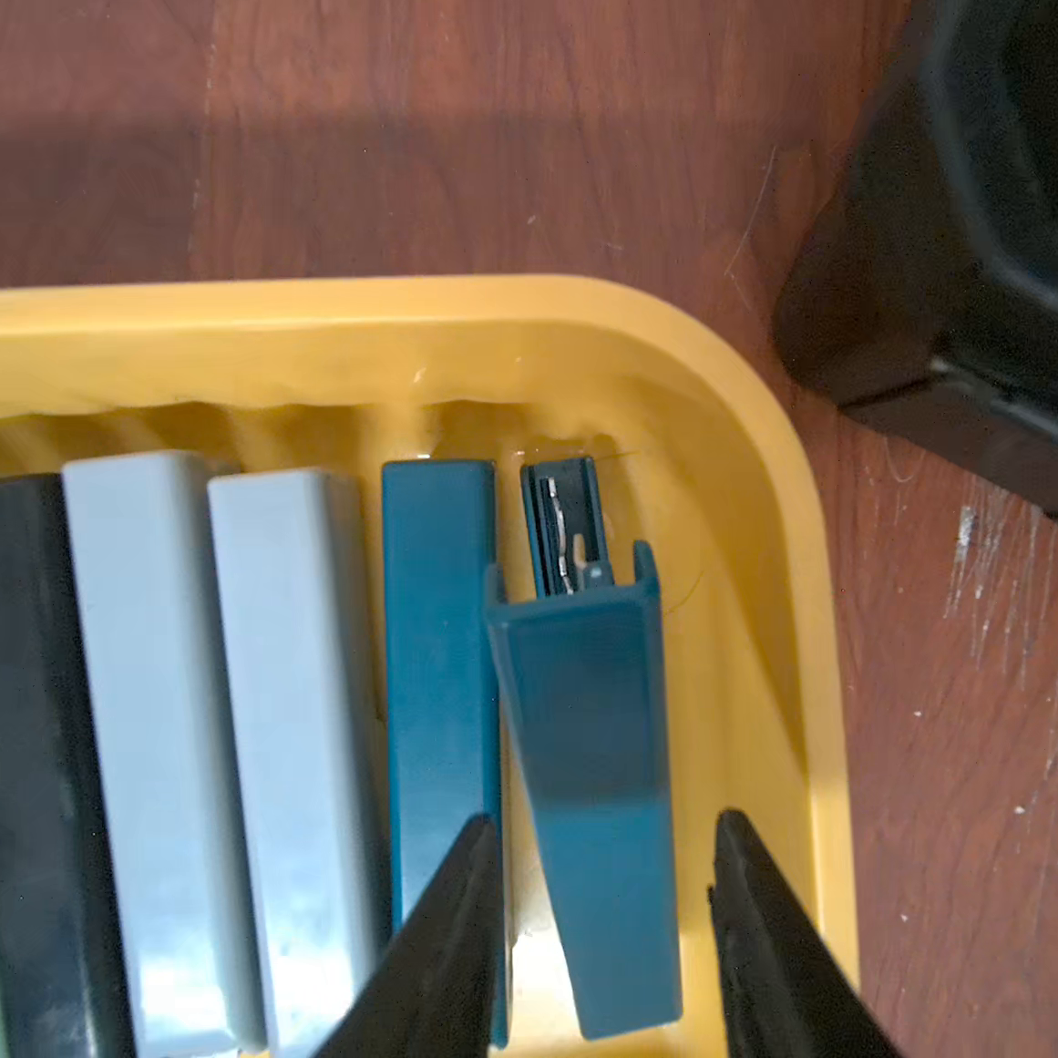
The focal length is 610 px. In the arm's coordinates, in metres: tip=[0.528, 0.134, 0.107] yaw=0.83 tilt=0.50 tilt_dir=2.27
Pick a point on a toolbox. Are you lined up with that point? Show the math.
Toolbox: pixel (590, 769)
Going straight down, the gripper lands at: (610, 784)
Offset right in the image ≈ -0.004 m
Offset up in the image ≈ 0.003 m
Image right, in the arm's axes = (cos(yaw), sin(yaw)) = (cos(0.83), sin(0.83)) = (0.675, 0.738)
Image up, in the arm's axes = (-sin(yaw), cos(yaw)) = (-0.738, 0.675)
Move = offset right × image right + offset up × image up = -0.004 × (0.675, 0.738) + 0.003 × (-0.738, 0.675) = (-0.005, -0.001) m
Target = tip + move = (0.528, 0.134) + (-0.005, -0.001) = (0.523, 0.133) m
Distance to move = √((-0.005)² + (-0.001)²) = 0.005 m
Lined up (within 0.02 m)? 0.005 < 0.02, so yes
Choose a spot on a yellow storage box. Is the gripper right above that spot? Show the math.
Yellow storage box: pixel (334, 325)
Going straight down, the gripper lands at: (610, 784)
Offset right in the image ≈ -0.052 m
Offset up in the image ≈ 0.082 m
Image right, in the arm's axes = (cos(yaw), sin(yaw)) = (cos(0.83), sin(0.83)) = (0.675, 0.738)
Image up, in the arm's axes = (-sin(yaw), cos(yaw)) = (-0.738, 0.675)
Move = offset right × image right + offset up × image up = -0.052 × (0.675, 0.738) + 0.082 × (-0.738, 0.675) = (-0.096, 0.017) m
Target = tip + move = (0.528, 0.134) + (-0.096, 0.017) = (0.432, 0.151) m
Distance to move = √((-0.096)² + 0.017²) = 0.097 m
Lined up (within 0.02 m)? 0.097 ≥ 0.02, so no
